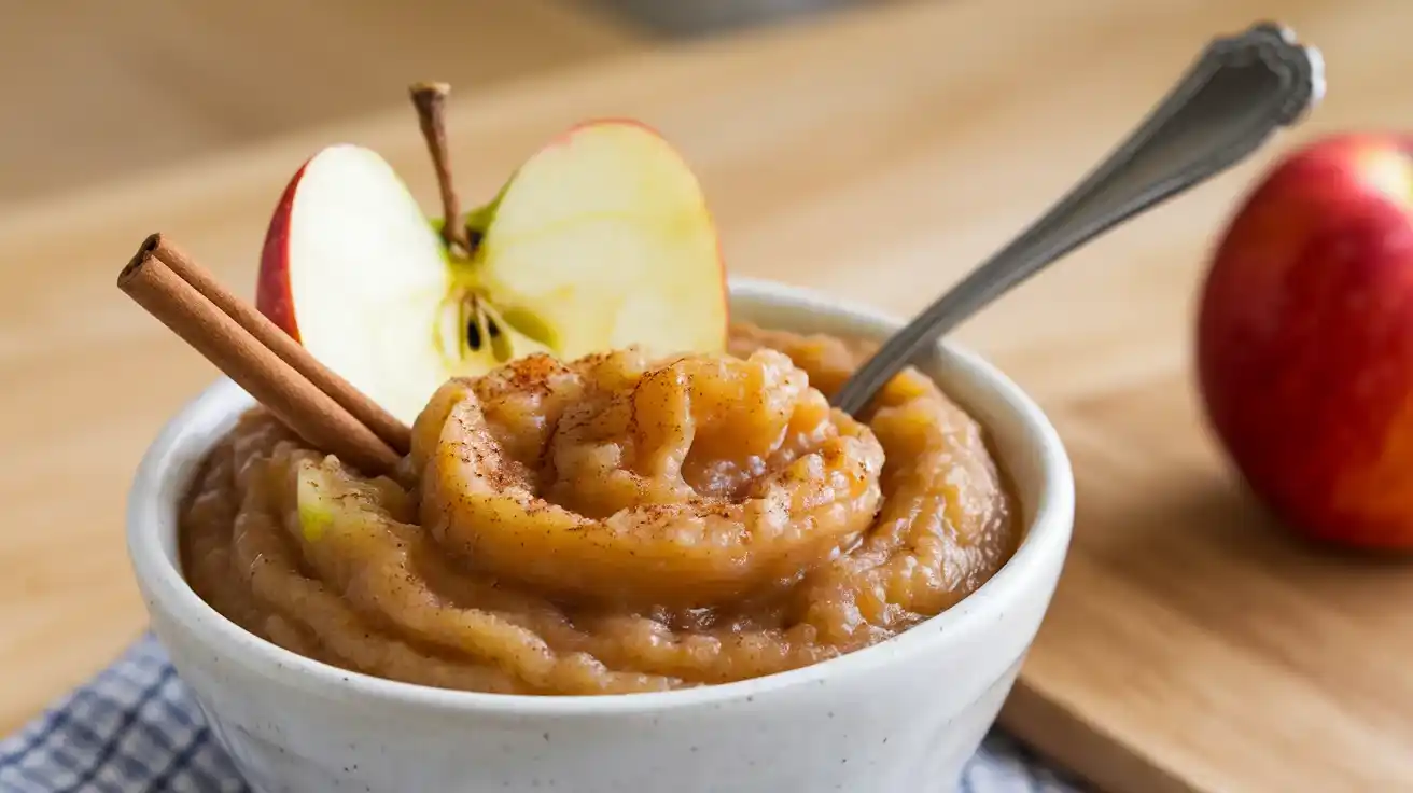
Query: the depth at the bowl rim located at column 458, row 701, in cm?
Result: 31.2 cm
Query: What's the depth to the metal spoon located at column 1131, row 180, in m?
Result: 0.417 m
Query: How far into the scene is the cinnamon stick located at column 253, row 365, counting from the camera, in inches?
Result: 13.8 in
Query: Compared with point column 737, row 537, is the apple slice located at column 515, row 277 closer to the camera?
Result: no
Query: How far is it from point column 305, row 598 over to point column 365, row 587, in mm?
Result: 9 mm
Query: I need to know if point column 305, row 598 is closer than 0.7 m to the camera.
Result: yes
